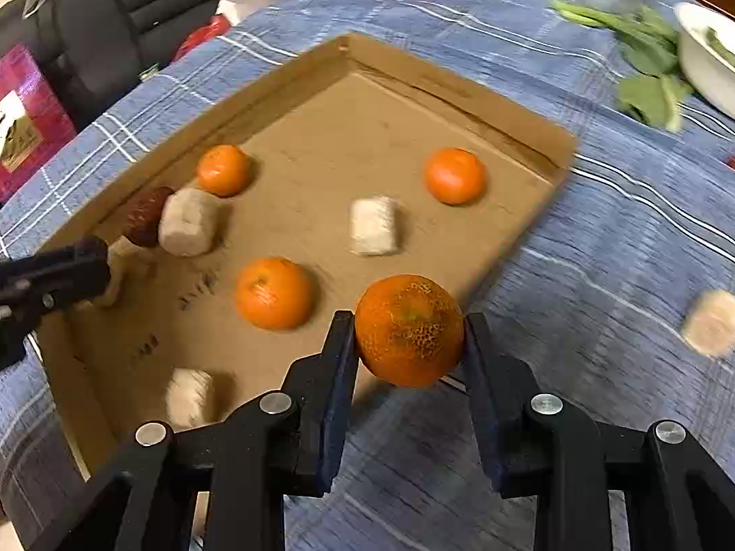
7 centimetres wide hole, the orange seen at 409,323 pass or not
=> yes
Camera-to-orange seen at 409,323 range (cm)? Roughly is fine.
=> 11 centimetres
